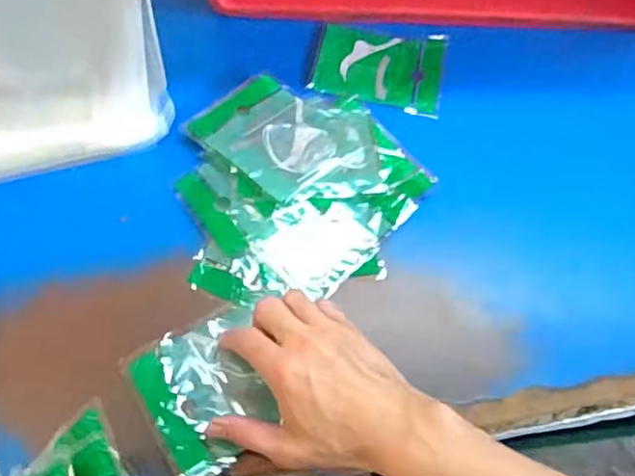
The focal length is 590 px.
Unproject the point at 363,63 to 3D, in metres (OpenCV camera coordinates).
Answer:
(0.049, -0.188, 0.636)

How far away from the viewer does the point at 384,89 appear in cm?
61.9

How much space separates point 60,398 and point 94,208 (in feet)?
0.530

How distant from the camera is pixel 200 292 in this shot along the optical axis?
0.488 m

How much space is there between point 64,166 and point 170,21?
0.701ft

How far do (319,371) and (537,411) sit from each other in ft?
0.651

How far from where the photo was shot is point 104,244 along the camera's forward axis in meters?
0.496

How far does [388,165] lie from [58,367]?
1.093 ft

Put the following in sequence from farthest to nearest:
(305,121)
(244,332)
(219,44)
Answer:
(219,44)
(305,121)
(244,332)

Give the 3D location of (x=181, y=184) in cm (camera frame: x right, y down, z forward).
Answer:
(-12.2, -4.8, 52.5)

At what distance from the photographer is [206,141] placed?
54.6 centimetres

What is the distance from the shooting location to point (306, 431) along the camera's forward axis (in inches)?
14.70

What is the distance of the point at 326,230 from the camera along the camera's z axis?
505 mm

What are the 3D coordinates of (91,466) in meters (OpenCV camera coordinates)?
(-0.131, 0.132, 0.335)

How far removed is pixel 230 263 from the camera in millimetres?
493

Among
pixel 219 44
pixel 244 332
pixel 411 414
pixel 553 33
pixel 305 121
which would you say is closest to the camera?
pixel 411 414

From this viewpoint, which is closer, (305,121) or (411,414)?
(411,414)

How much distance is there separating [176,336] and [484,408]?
0.245 meters

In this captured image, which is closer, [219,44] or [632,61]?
[219,44]

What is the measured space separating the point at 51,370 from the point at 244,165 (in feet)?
0.757

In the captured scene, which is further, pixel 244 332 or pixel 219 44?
pixel 219 44

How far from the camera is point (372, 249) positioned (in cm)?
50.7

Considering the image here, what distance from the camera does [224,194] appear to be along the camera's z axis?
520 millimetres
